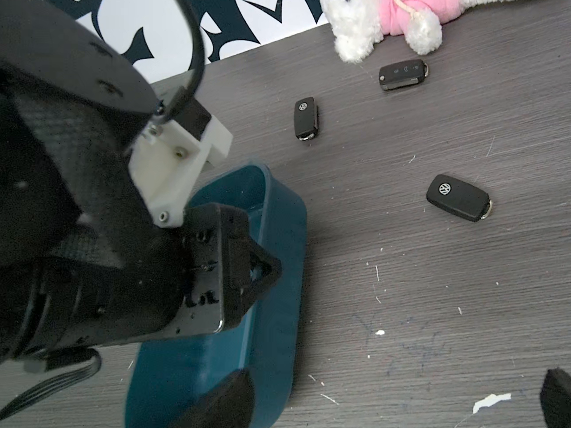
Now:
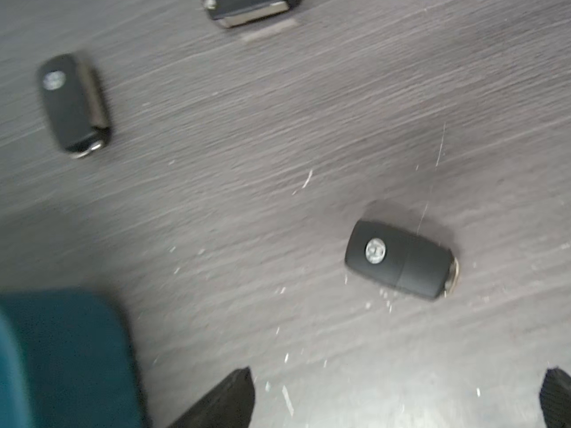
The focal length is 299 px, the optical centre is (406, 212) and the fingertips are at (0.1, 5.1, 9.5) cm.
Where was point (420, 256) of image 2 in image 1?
[470, 193]
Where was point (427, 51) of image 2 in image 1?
[488, 102]
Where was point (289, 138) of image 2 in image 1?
[407, 139]
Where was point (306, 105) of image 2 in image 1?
[418, 124]
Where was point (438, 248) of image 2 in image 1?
[482, 191]
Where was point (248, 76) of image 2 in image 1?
[391, 111]
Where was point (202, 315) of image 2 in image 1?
[339, 221]
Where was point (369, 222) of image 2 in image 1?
[444, 175]
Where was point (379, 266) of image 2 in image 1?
[445, 196]
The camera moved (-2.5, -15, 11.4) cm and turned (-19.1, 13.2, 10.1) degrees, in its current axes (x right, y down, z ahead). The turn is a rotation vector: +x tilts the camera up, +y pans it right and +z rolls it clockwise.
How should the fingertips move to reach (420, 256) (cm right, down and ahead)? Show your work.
Same point in image 1: (470, 193)
Lens distortion: small
With the camera's turn undone = (470, 193) rotated by (19.1, -13.2, -10.1) degrees = (388, 83)
Parallax in y = 83 - 256 = -173 px
Pixels from centre = 83 - 212 = -129 px
Depth = (focal length * move down - pixels from centre * move ahead) / parallax = (299 * (-15) - (-129) * 11.4) / (-173) = (-4485 - (-1470.6)) / (-173) = -3014.4 / (-173) = 17.4 cm
Right of the camera: about 0.8 cm
Down from the camera: about 2.4 cm
Offset = (right, down, depth) - fingertips = (0.8, 2.4, 17.4) - (0.1, 5.1, 9.5) = (0.7, -2.7, 7.9) cm
Is that point where the fingertips would close? no
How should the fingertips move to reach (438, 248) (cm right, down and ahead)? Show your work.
Same point in image 1: (482, 191)
Lens distortion: small
With the camera's turn undone = (482, 191) rotated by (19.1, -13.2, -10.1) degrees = (400, 79)
Parallax in y = 79 - 248 = -169 px
Pixels from centre = 79 - 212 = -133 px
Depth = (focal length * move down - pixels from centre * move ahead) / parallax = (299 * (-15) - (-133) * 11.4) / (-169) = (-4485 - (-1516.2)) / (-169) = -2968.8 / (-169) = 17.6 cm
Right of the camera = (x - centre x) * depth / focal length = (438 - 406) * 17.6 / 299 = 1.9 cm
Down from the camera = (y - centre y) * depth / focal length = (248 - 212) * 17.6 / 299 = 2.1 cm
Offset = (right, down, depth) - fingertips = (1.9, 2.1, 17.6) - (0.1, 5.1, 9.5) = (1.8, -3.0, 8.1) cm
Is that point where the fingertips would close? no
